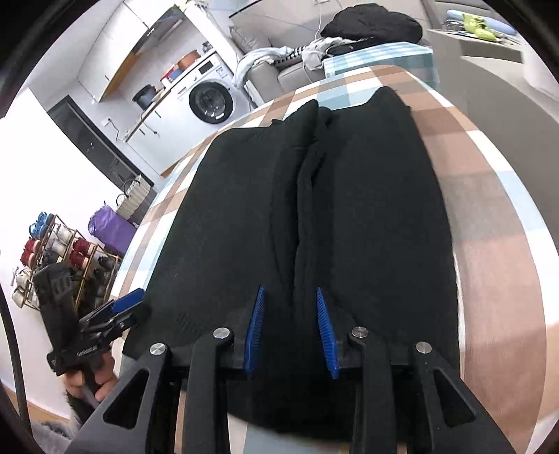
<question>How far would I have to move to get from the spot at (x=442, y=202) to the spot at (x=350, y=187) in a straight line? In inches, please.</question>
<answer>roughly 2.8 in</answer>
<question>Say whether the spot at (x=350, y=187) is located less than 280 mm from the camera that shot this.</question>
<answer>yes</answer>
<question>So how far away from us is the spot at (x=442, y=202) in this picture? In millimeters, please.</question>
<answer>roughly 118 mm</answer>
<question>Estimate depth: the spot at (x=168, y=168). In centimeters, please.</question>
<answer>roughly 243.2 cm</answer>
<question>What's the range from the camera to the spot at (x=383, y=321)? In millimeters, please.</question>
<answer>roughly 103 mm</answer>
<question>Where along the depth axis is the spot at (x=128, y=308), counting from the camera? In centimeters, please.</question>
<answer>roughly 18.2 cm</answer>
